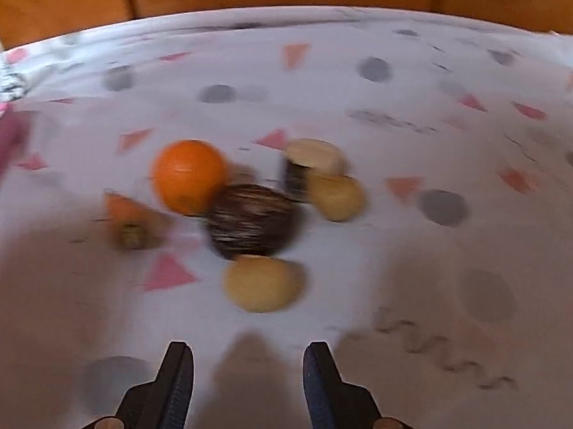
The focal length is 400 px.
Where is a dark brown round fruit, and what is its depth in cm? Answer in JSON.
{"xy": [250, 218], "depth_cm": 18.0}
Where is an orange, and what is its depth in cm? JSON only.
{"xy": [190, 171], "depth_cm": 19.5}
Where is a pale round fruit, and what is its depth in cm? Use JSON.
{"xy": [257, 284], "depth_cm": 15.8}
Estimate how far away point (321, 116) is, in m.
0.279
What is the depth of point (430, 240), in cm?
18.5
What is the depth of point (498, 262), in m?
0.170
